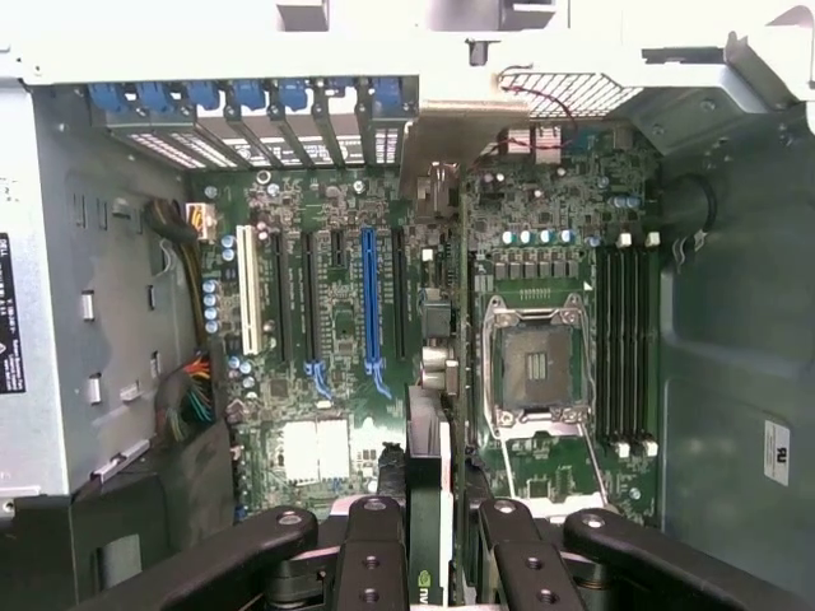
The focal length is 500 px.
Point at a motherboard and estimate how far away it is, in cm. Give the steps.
Pixel: (318, 260)
Opposite edges: (212, 335), (653, 325)
Size in the image = sqrt((653 - 212)^2 + (335 - 325)^2) = 441 px
Real size ≈ 31.0 cm
Depth = focal length * real size / size in the image = 500 * 31.0 / 441 = 35.1 cm
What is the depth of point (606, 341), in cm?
35.8
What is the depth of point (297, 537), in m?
0.093
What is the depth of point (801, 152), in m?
0.223
